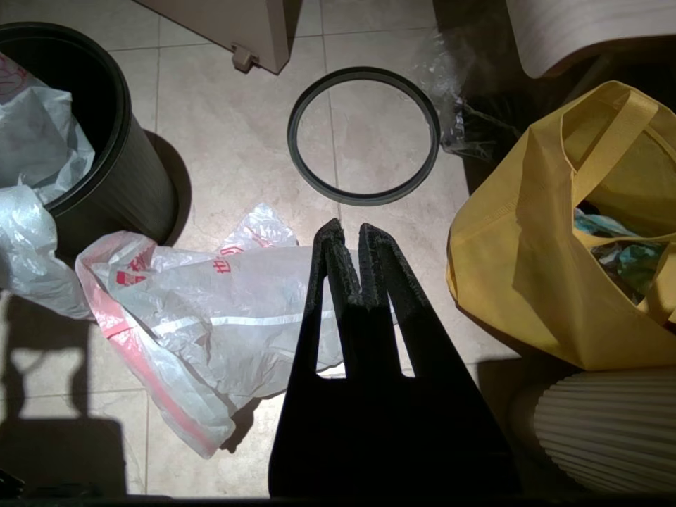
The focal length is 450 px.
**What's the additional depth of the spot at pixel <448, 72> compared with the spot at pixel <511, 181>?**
0.215 m

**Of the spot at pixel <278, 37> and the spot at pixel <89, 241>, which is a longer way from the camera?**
the spot at pixel <278, 37>

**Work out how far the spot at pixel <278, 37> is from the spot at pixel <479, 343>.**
0.583 m

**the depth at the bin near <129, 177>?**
0.517 m

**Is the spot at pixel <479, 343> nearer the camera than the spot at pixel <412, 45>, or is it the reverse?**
the spot at pixel <479, 343>

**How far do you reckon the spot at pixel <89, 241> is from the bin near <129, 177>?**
0.093 m

